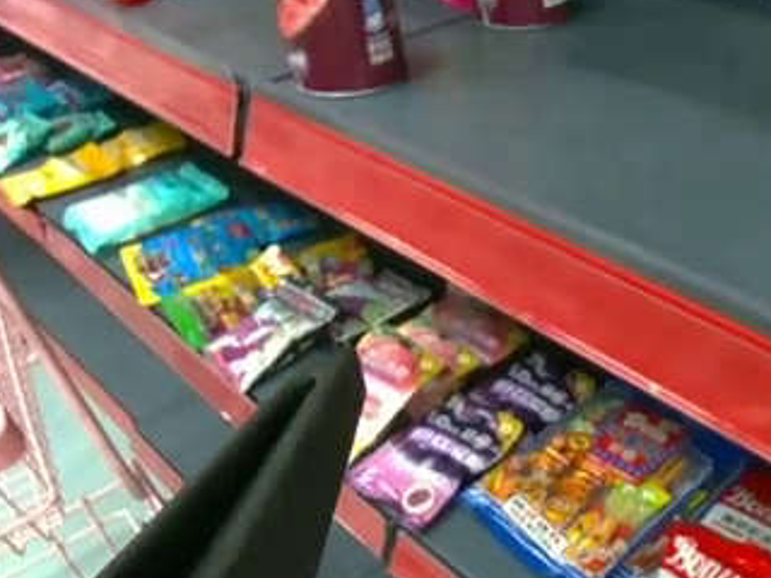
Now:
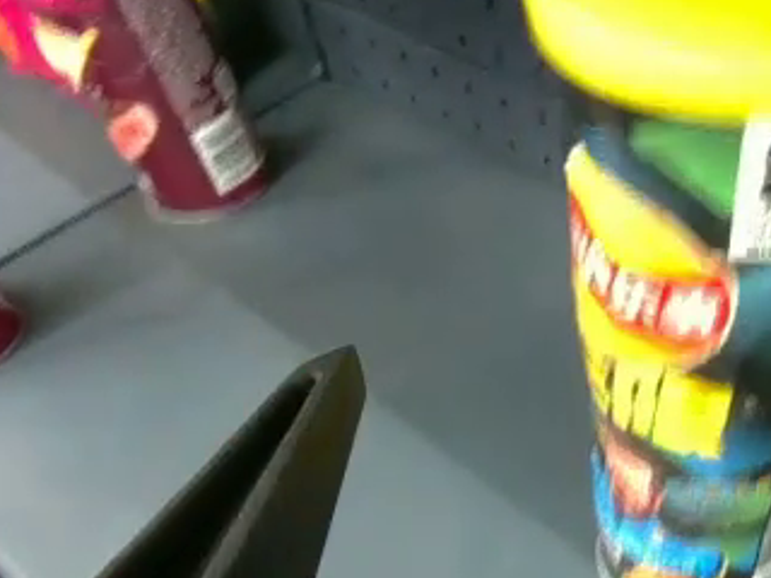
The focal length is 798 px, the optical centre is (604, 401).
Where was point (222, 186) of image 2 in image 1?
[547, 1]
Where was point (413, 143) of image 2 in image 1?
[666, 6]
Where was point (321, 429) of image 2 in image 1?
on the gripper
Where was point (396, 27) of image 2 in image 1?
out of view
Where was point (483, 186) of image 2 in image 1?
[730, 24]
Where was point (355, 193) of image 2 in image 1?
[634, 24]
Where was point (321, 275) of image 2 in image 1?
[628, 56]
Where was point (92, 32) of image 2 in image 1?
out of view
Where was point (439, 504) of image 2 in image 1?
out of view
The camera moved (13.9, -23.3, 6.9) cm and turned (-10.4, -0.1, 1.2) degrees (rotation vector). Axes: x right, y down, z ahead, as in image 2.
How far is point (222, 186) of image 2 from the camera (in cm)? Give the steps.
Match in image 1: (547, 1)
Lens distortion: small
Without the rotation = (547, 1) rotated by (10.4, 0.1, -1.2) degrees = (531, -199)
Parallax in y = -199 − 186 = -385 px
Pixels from centre = -199 − 401 = -600 px
Depth = (focal length × move down − pixels from centre × move ahead) / parallax = (798 × (-23.3) − (-600) × 6.9) / (-385) = (-18593.4 − (-4140)) / (-385) = -14453.4 / (-385) = 37.5 cm
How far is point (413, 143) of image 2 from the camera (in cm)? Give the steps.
Match in image 1: (666, 6)
Lens distortion: small
Without the rotation = (666, 6) rotated by (10.4, 0.1, -1.2) degrees = (664, -196)
Parallax in y = -196 − 143 = -339 px
Pixels from centre = -196 − 401 = -597 px
Depth = (focal length × move down − pixels from centre × move ahead) / parallax = (798 × (-23.3) − (-597) × 6.9) / (-339) = (-18593.4 − (-4119.3)) / (-339) = -14474.1 / (-339) = 42.7 cm
